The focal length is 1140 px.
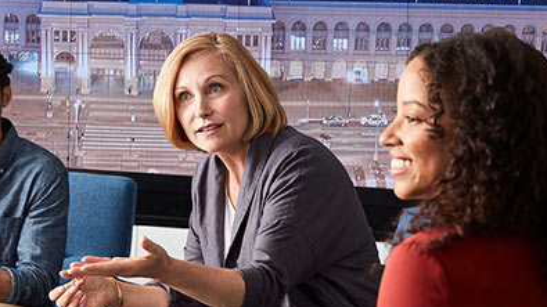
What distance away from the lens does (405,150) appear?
1621 millimetres

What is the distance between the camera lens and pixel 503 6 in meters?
4.17

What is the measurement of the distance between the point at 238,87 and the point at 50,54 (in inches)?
76.2

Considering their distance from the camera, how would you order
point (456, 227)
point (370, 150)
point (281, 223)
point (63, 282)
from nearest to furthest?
point (456, 227) < point (281, 223) < point (63, 282) < point (370, 150)

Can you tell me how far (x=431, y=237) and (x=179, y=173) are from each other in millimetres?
2891

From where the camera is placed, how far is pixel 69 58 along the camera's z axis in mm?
4323

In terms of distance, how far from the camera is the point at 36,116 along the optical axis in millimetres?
4328

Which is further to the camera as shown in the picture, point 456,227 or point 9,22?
point 9,22

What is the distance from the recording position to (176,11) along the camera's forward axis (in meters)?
4.31

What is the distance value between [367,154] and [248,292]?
1966 millimetres

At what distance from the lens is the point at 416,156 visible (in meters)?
1.61

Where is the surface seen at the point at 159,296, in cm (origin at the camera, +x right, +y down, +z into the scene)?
(-26, 33, 258)

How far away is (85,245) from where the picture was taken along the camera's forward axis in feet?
11.0

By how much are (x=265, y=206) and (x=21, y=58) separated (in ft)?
6.99

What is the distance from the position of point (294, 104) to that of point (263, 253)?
1.89 m

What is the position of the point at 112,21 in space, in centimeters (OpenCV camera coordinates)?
(-61, -50, 430)

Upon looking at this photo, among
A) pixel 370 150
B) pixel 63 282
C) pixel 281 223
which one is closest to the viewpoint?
pixel 281 223

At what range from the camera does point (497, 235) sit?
1.50 m

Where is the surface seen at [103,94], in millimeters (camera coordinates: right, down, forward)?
(-649, -224, 4332)

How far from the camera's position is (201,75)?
2.57m

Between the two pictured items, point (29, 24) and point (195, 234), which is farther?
point (29, 24)

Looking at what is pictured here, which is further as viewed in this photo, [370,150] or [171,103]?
[370,150]

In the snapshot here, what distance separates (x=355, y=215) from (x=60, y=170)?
1.02 meters
